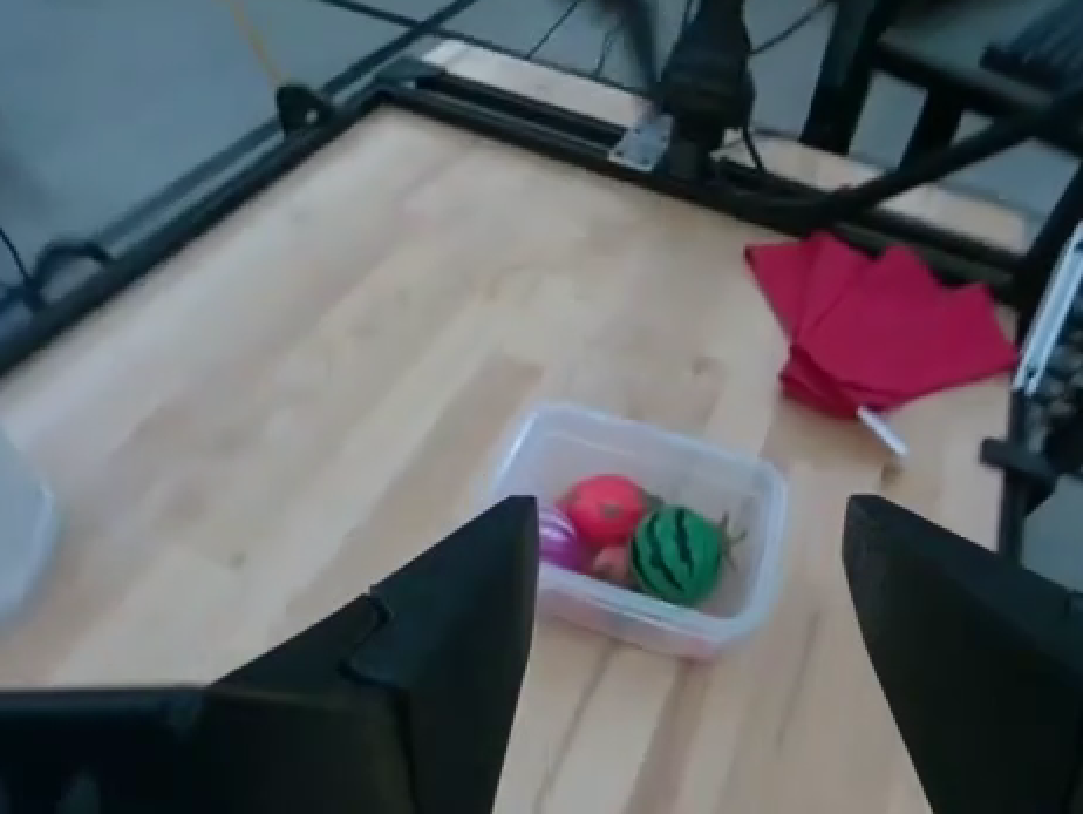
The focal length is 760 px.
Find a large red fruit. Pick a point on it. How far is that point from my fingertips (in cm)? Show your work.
Where the fingertips would meet: pixel (700, 536), depth ≈ 11.0 cm
Large red fruit: pixel (605, 503), depth ≈ 49.1 cm
Ahead = object depth - fingertip depth = 49.1 - 11.0 = 38.1 cm
Right of the fingertips ≈ -2.5 cm
Down from the fingertips ≈ 4.5 cm
Total distance = √(ahead² + right² + down²) = √(38.1² + (-2.5)² + 4.5²) = 38.4 cm
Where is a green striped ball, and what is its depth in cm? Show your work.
Position in the image: (678, 538)
Edge pixels: (631, 555), (723, 555)
Apparent span = 723 - 631 = 92 px
True span ≈ 5.5 cm
Depth = focal length × true span / apparent span = 760 × 5.5 / 92 = 45.4 cm
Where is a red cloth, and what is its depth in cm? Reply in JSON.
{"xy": [896, 338], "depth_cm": 66.8}
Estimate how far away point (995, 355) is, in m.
0.669
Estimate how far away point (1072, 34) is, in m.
1.015
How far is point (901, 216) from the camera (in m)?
0.785
